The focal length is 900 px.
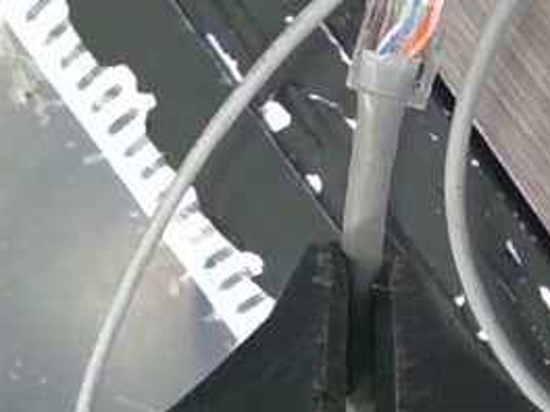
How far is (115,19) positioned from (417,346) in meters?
0.276

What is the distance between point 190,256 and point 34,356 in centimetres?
9.8

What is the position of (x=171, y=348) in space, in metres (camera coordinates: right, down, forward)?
(-0.041, 0.059, 0.388)

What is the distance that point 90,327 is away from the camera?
1.314 feet

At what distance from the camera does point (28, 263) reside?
0.403 metres

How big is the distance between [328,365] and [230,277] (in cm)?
27.3

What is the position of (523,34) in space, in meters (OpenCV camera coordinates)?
(0.084, -0.058, 0.294)

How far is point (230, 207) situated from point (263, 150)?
28 millimetres

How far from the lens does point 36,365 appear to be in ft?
1.374

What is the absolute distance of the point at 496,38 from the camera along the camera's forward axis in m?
0.291

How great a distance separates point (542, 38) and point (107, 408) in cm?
24.7

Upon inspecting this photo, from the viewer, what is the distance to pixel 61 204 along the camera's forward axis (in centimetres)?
38.6

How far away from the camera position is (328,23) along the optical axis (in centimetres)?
32.0

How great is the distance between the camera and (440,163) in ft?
1.043

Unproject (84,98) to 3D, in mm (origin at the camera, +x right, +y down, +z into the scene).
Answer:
(-74, -43, 366)

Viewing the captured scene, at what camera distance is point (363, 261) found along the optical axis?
0.132m

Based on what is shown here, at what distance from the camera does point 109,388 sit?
0.406 m
